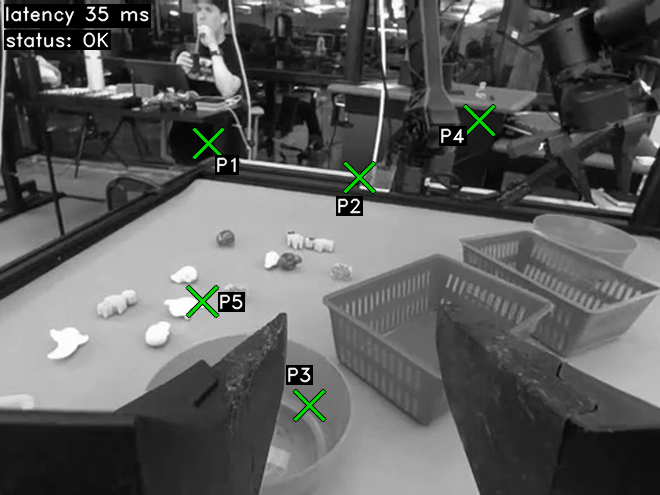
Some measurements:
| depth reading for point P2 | 80.6 cm |
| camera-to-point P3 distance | 29.4 cm |
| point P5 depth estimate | 41.9 cm |
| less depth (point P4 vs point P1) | point P4 |
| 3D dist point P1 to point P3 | 224.1 cm |
